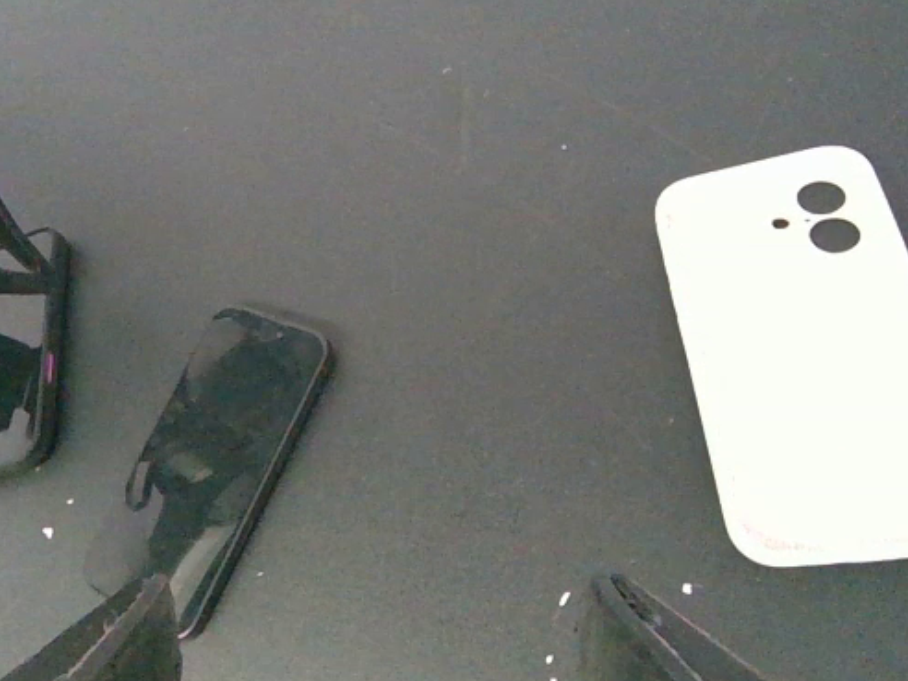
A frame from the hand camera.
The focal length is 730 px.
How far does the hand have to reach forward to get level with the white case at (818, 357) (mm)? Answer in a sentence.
Moving straight along its axis, the tool tip reaches the level of the white case at (818, 357) after 160 millimetres.

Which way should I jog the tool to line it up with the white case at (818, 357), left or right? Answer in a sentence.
Relative to the end effector, the white case at (818, 357) falls on the right.

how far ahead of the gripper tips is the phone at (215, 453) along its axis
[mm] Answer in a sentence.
The gripper's remaining advance to be level with the phone at (215, 453) is 206 millimetres.

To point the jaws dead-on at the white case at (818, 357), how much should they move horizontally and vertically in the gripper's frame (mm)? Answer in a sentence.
In the tool frame, pointing the fingers straight at the white case at (818, 357) calls for a shift of 157 millimetres right and 37 millimetres down.

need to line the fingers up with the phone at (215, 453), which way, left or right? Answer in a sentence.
Compared with the jaws, the phone at (215, 453) is off to the left.

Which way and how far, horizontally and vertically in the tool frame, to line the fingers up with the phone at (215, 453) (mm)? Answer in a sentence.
Aligning the claw with the phone at (215, 453) in the gripper frame takes 72 millimetres left and 109 millimetres down.

